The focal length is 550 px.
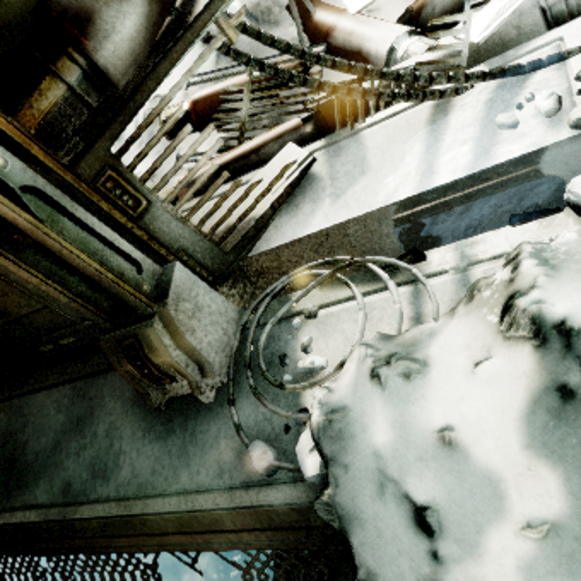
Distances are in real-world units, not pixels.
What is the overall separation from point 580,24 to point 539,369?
61.2 inches

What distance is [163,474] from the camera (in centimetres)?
223

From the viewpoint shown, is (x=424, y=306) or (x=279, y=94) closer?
(x=424, y=306)

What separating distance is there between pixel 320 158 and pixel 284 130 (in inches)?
13.7

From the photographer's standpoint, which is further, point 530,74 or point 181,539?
point 530,74

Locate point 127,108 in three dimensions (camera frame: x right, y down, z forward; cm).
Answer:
(-60, -66, 211)

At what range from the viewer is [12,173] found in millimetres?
1801

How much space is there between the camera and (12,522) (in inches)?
104

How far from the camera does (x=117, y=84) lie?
2085 mm

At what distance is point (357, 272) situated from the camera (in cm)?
222

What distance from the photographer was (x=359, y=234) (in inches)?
91.6

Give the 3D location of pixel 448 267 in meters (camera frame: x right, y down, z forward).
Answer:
(0.56, -0.07, 1.99)

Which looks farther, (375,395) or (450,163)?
(450,163)

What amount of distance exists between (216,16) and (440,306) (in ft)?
4.49

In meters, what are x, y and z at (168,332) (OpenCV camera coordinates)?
(-0.49, 0.18, 2.17)

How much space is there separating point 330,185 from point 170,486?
152 cm

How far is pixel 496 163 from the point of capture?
2124 millimetres

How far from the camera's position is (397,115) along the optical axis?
2.60m

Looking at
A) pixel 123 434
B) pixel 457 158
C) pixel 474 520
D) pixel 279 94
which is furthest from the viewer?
pixel 279 94

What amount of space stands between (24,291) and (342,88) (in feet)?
5.58

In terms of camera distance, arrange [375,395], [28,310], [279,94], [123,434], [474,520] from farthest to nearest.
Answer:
[279,94], [28,310], [123,434], [375,395], [474,520]

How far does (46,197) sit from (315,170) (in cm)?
132

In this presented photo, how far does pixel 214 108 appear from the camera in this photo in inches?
146
